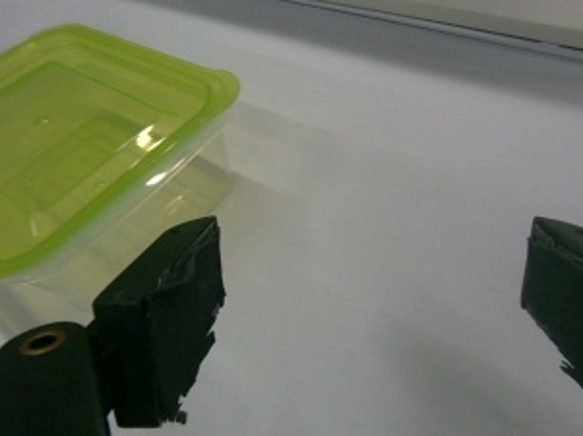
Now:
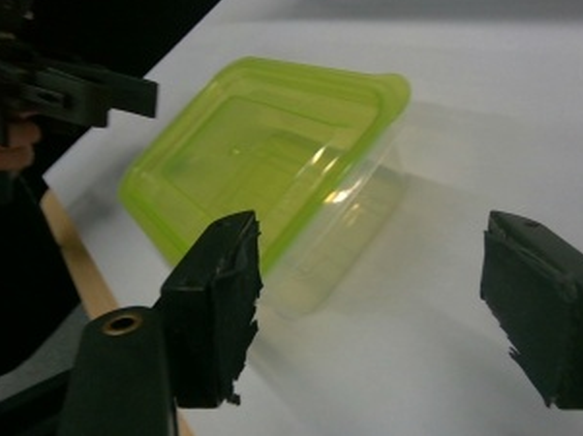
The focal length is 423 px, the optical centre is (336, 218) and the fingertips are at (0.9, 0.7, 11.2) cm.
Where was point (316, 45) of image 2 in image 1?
[162, 32]
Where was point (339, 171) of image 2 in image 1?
[156, 156]
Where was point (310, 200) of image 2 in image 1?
[119, 181]
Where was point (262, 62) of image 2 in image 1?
[92, 33]
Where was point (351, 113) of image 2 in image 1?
[178, 101]
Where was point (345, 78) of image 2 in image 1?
[175, 64]
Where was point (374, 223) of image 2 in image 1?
[194, 216]
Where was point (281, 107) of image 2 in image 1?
[106, 83]
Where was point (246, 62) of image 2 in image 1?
[75, 30]
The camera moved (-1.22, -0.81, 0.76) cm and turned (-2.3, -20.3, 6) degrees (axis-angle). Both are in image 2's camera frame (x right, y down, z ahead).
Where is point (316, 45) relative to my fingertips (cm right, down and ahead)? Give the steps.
In image 1: (162, 32)
Lens distortion: small
With the camera's turn undone = (162, 32) rotated by (2.3, 20.3, -6) degrees = (301, 38)
Disparity in x = 301 − 316 = -15 px
Pixels from centre = 301 − 336 = -35 px
Depth = (focal length × move right − pixels from centre × move ahead) ÷ disparity = (423 × (-1.22) − (-35) × 0.76) ÷ (-15) = (-516.06 − (-26.6)) ÷ (-15) = -489.46 ÷ (-15) = 32.6 cm
Right of the camera = (x − centre x) × depth ÷ focal length = (316 − 336) × 32.6 ÷ 423 = -1.5 cm
Down from the camera = (y − centre y) × depth ÷ focal length = (45 − 218) × 32.6 ÷ 423 = -13.3 cm
Offset = (right, down, depth) − fingertips = (-1.5, -13.3, 32.6) − (0.9, 0.7, 11.2) = (-2.4, -14.0, 21.4) cm
Between the fingers? no
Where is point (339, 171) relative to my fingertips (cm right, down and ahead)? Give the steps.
In image 1: (156, 156)
Lens distortion: small
With the camera's turn undone = (156, 156) rotated by (2.3, 20.3, -6) degrees = (309, 154)
Disparity in x = 309 − 339 = -30 px
Pixels from centre = 309 − 336 = -27 px
Depth = (focal length × move right − pixels from centre × move ahead) ÷ disparity = (423 × (-1.22) − (-27) × 0.76) ÷ (-30) = (-516.06 − (-20.52)) ÷ (-30) = -495.54 ÷ (-30) = 16.5 cm
Right of the camera = (x − centre x) × depth ÷ focal length = (339 − 336) × 16.5 ÷ 423 = 0.1 cm
Down from the camera = (y − centre y) × depth ÷ focal length = (171 − 218) × 16.5 ÷ 423 = -1.8 cm
Offset = (right, down, depth) − fingertips = (0.1, -1.8, 16.5) − (0.9, 0.7, 11.2) = (-0.8, -2.5, 5.3) cm
Between the fingers? no
